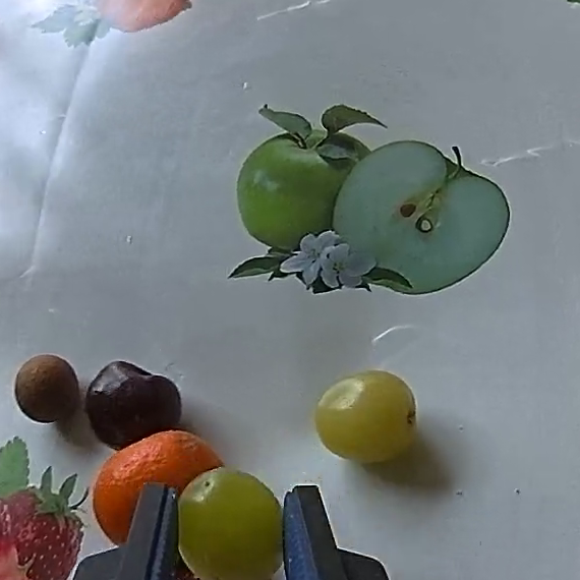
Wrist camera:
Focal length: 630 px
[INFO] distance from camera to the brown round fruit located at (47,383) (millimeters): 197
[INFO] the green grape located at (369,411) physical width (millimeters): 27
